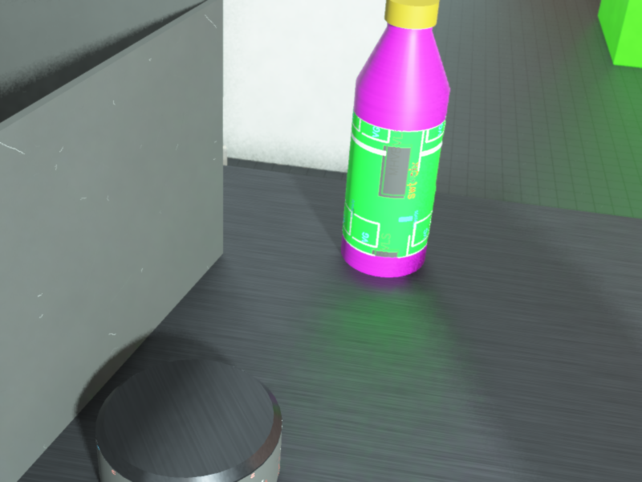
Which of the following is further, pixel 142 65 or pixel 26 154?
pixel 142 65

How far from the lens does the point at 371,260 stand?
0.574 metres

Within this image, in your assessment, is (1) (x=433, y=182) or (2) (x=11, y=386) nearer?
(2) (x=11, y=386)

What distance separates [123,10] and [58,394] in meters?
0.224

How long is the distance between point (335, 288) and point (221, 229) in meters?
0.082

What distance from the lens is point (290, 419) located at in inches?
18.32

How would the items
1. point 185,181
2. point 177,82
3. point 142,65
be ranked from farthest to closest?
point 185,181
point 177,82
point 142,65

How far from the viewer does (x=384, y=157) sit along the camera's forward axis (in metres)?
0.534

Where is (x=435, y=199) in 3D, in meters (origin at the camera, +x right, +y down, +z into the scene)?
(0.084, -0.030, 0.667)

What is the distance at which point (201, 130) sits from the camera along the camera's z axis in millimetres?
515

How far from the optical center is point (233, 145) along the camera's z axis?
2.387 m

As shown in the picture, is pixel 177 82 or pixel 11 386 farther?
pixel 177 82

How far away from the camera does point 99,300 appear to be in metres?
0.452

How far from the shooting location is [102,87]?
407mm

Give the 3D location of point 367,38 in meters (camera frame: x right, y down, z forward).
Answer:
(0.111, -0.486, 2.178)

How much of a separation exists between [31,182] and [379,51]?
0.227 m

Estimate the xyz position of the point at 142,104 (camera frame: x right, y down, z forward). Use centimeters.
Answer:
(-8.8, -6.7, 44.4)

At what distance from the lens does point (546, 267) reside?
599mm

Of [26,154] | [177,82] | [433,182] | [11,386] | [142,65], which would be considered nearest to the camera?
[26,154]

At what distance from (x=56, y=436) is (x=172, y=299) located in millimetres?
117

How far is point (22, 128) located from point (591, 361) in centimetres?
33.8

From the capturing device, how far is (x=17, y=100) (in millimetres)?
585

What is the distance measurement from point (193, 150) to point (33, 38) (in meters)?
0.135
